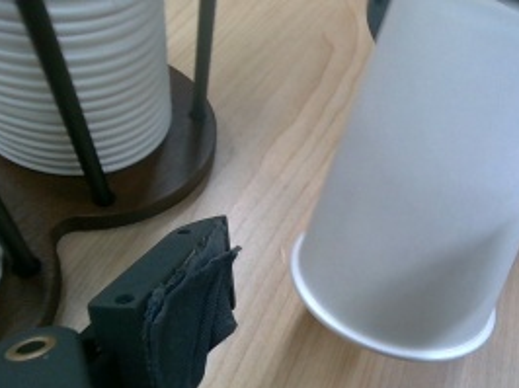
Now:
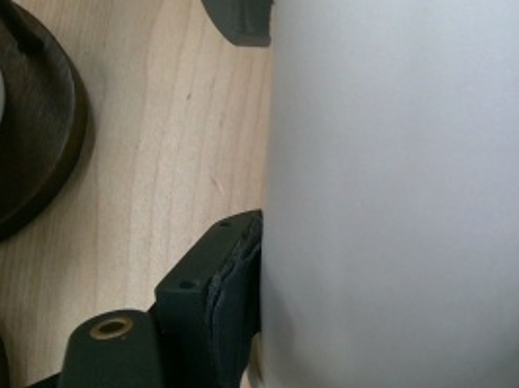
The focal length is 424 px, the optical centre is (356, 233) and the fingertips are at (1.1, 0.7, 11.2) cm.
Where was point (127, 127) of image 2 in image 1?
[232, 190]
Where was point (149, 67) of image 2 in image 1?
[265, 159]
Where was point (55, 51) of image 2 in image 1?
[210, 124]
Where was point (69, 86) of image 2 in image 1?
[208, 147]
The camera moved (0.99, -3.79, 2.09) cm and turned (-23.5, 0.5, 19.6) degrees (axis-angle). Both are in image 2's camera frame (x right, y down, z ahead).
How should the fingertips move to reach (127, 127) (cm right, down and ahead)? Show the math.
Same point in image 1: (232, 190)
Lens distortion: small
With the camera's turn undone = (232, 190) rotated by (23.5, -0.5, -19.6) degrees = (174, 53)
Shift in y = 53 − 127 = -74 px
Pixels from centre = 53 − 233 = -180 px
Depth = (focal length × move down − pixels from centre × move ahead) / shift = (424 × (-3.79) − (-180) × 2.09) / (-74) = (-1606.96 − (-376.2)) / (-74) = -1230.76 / (-74) = 16.6 cm
Right of the camera = (x − centre x) × depth / focal length = (127 − 356) × 16.6 / 424 = -9.0 cm
Down from the camera = (y − centre y) × depth / focal length = (127 − 233) × 16.6 / 424 = -4.2 cm
From the fingertips = (right, down, depth) − fingertips = (-9.0, -4.2, 16.6) − (1.1, 0.7, 11.2) = (-10.1, -4.9, 5.4) cm
Between the fingers? no
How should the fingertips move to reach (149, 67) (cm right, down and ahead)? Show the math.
Same point in image 1: (265, 159)
Lens distortion: small
With the camera's turn undone = (265, 159) rotated by (23.5, -0.5, -19.6) degrees = (191, 2)
Shift in y = 2 − 67 = -65 px
Pixels from centre = 2 − 233 = -231 px
Depth = (focal length × move down − pixels from centre × move ahead) / shift = (424 × (-3.79) − (-231) × 2.09) / (-65) = (-1606.96 − (-482.79)) / (-65) = -1124.17 / (-65) = 17.3 cm
Right of the camera = (x − centre x) × depth / focal length = (149 − 356) × 17.3 / 424 = -8.4 cm
Down from the camera = (y − centre y) × depth / focal length = (67 − 233) × 17.3 / 424 = -6.8 cm
From the fingertips = (right, down, depth) − fingertips = (-8.4, -6.8, 17.3) − (1.1, 0.7, 11.2) = (-9.5, -7.5, 6.1) cm
Between the fingers? no
